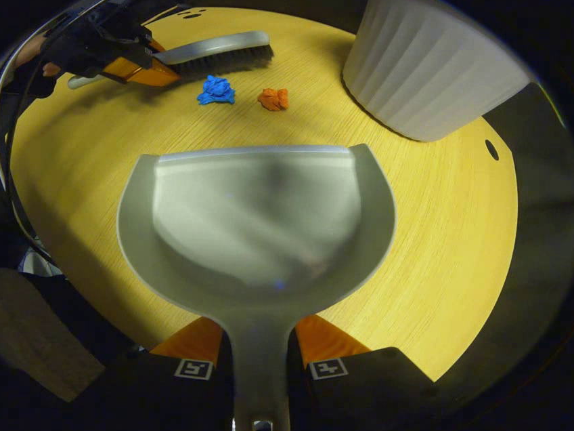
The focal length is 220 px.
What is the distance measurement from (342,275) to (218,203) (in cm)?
11.1

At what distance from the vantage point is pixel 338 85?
238 millimetres

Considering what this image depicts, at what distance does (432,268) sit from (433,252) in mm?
20

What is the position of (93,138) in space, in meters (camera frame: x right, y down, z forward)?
(-0.238, -0.111, 0.173)

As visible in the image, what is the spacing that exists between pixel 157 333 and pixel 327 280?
163mm

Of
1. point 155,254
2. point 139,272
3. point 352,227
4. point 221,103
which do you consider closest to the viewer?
point 139,272

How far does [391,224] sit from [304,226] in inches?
2.62

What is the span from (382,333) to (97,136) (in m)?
0.416

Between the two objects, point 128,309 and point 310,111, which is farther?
point 310,111

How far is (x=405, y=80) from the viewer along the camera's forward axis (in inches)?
5.93

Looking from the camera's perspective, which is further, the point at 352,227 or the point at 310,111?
the point at 310,111

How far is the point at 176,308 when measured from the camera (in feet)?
0.512

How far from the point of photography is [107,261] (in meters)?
0.151

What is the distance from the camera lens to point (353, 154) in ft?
0.592

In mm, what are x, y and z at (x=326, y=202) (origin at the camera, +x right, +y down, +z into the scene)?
(32, -12, 174)

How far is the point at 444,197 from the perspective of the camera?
218mm

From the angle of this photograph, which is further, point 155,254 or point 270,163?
point 270,163

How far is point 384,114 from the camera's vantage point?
210mm

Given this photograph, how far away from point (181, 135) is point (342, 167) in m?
0.164

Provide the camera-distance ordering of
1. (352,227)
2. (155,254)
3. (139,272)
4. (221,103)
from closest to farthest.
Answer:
(139,272) → (155,254) → (352,227) → (221,103)

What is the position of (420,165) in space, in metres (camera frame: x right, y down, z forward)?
(0.165, -0.068, 0.223)

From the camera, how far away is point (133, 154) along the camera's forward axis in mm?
178

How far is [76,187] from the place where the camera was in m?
0.158
